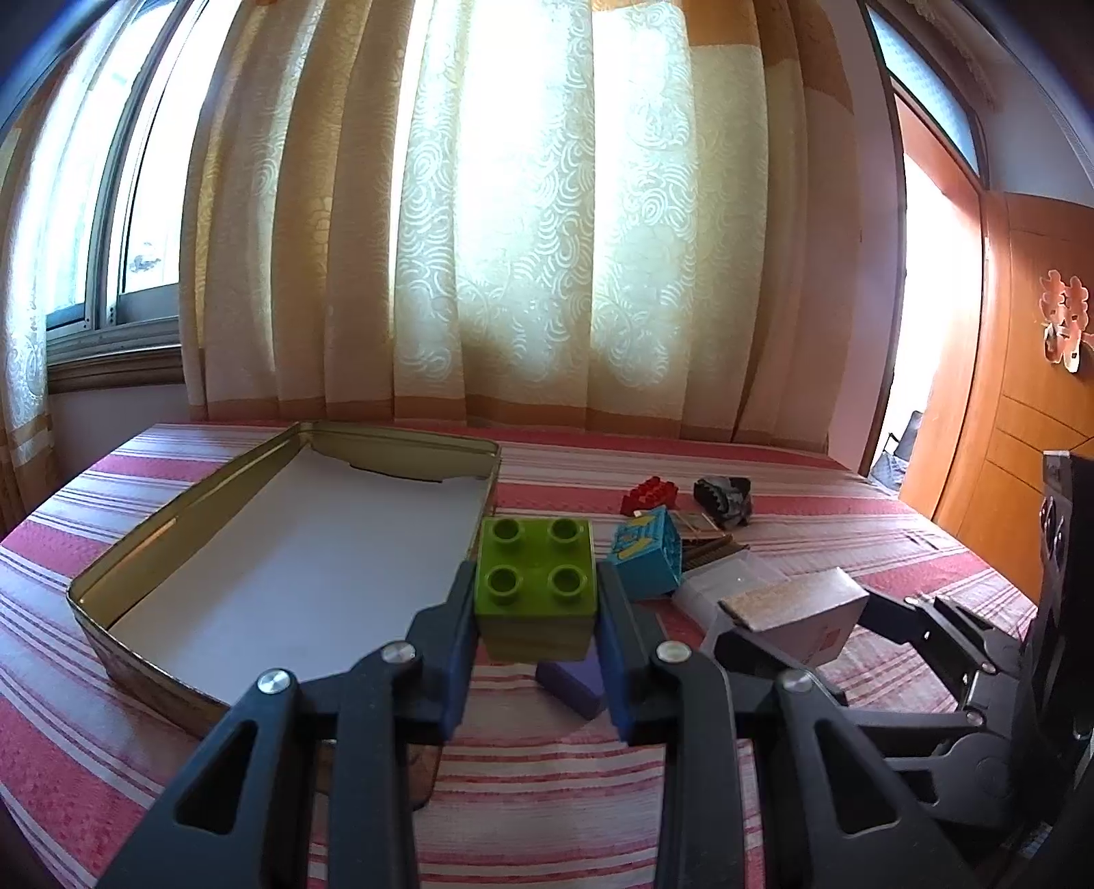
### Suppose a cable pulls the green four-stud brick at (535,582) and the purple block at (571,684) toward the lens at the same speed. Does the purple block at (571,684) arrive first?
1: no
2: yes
1

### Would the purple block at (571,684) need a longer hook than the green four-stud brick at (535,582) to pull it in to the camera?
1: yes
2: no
1

